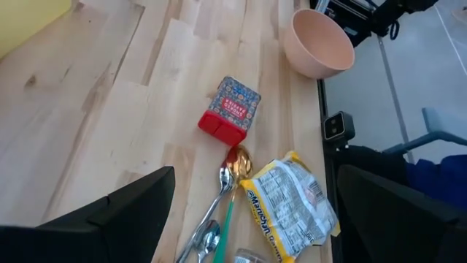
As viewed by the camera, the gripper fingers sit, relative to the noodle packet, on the left.
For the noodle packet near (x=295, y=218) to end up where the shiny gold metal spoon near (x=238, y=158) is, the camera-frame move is 7.4 cm to the left, 7.6 cm up and 3.7 cm forward.
